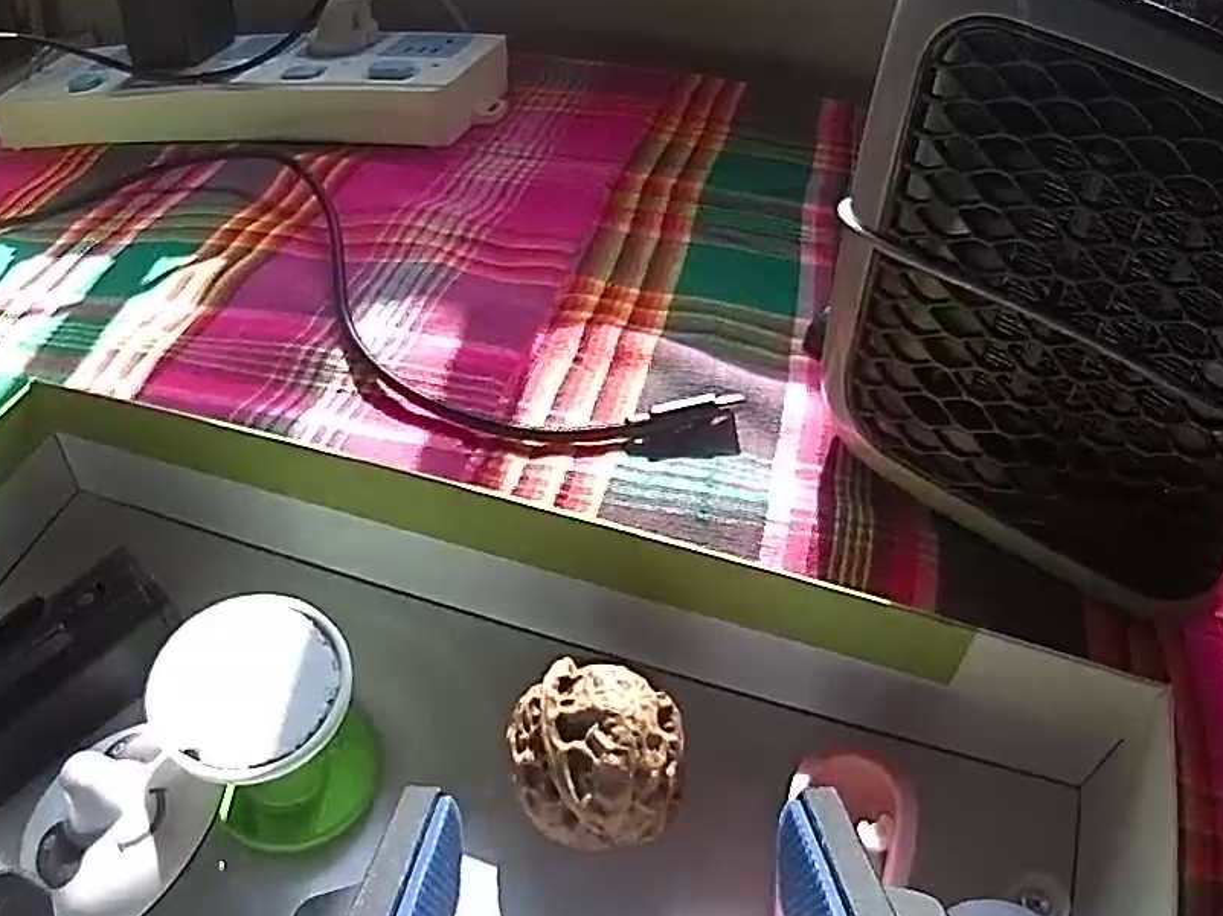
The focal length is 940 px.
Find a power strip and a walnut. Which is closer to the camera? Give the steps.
Power strip: pixel (253, 105), depth ≈ 32.7 cm
Walnut: pixel (597, 753), depth ≈ 14.1 cm
Compare the depths: 14.1 < 32.7
Answer: walnut
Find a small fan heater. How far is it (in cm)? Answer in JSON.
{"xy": [1123, 273], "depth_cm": 14.2}
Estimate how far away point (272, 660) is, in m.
0.14
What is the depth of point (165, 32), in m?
0.33
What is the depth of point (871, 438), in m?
0.20
